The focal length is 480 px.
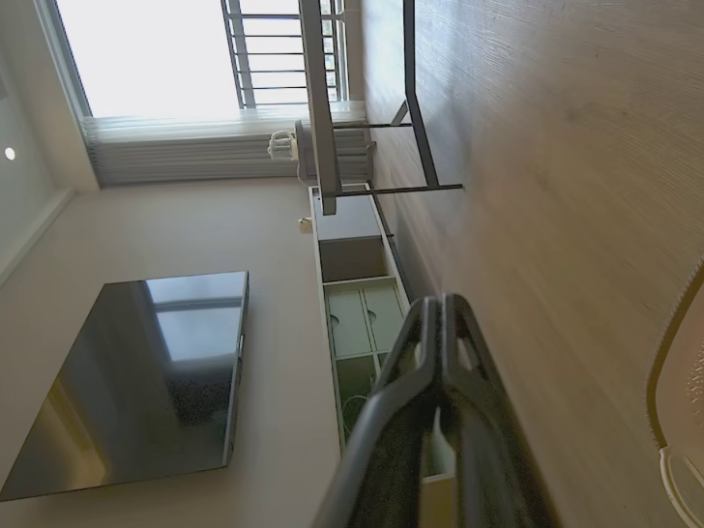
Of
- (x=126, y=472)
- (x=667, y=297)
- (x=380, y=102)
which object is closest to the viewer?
(x=667, y=297)

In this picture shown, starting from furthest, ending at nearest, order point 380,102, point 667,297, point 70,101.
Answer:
point 70,101
point 380,102
point 667,297

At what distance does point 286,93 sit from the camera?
148.64 inches

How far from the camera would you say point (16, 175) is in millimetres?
3287

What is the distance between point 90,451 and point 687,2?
2.106 meters

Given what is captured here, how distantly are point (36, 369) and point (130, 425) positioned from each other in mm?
695

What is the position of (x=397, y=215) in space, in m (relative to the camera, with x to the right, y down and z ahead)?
(0.277, -0.294, 2.853)

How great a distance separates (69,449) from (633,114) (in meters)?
2.037

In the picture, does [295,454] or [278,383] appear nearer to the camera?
[295,454]

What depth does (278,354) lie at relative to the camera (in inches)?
90.34

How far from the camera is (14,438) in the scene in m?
2.027

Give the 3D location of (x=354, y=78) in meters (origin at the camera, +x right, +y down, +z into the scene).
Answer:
(0.017, -1.398, 3.562)

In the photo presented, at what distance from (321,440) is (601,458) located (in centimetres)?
123.1

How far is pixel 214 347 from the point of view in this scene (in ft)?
7.311

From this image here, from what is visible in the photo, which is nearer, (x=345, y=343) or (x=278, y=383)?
(x=345, y=343)

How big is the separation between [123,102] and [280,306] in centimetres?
225.4

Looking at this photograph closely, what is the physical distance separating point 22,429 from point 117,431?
44.4 centimetres

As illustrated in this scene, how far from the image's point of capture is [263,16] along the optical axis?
3475 mm

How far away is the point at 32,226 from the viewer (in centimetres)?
330.9

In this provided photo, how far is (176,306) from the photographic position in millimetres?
2485

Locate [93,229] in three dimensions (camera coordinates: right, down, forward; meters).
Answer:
(-1.610, -0.226, 3.300)

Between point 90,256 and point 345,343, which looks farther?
point 90,256

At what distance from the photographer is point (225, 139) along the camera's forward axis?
3.666 m
